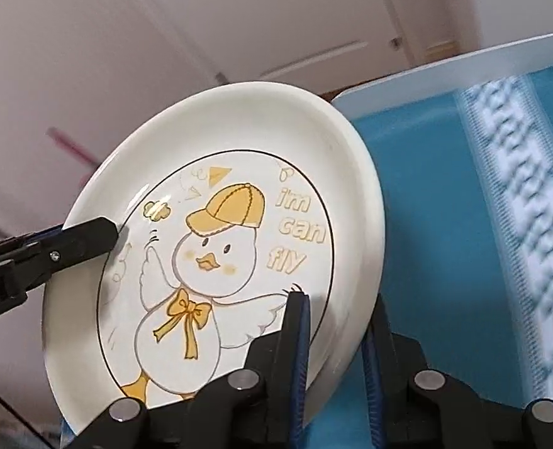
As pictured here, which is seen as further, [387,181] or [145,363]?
[387,181]

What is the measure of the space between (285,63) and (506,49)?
128.7 centimetres

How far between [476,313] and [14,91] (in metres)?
1.104

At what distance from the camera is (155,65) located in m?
1.298

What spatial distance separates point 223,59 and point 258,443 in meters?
1.569

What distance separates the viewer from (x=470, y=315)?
24.8 centimetres

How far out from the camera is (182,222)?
197 millimetres

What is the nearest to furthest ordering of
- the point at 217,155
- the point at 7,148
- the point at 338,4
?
the point at 217,155 → the point at 7,148 → the point at 338,4

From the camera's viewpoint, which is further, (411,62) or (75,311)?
(411,62)

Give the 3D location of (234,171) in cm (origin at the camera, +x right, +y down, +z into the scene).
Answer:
(-2.1, -2.6, 18.9)

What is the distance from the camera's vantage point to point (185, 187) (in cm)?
20.4

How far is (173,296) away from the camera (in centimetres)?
18.3

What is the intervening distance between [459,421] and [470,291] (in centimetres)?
22.0

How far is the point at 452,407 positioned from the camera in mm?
66

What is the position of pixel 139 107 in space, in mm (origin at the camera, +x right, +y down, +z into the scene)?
(-477, -389, 1226)

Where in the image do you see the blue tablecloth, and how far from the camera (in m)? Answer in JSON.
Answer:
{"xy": [550, 219], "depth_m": 0.236}

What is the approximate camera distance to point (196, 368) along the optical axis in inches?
6.42

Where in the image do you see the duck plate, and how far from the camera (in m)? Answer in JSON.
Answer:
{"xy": [216, 244], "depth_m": 0.181}

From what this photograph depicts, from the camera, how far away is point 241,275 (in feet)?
0.553
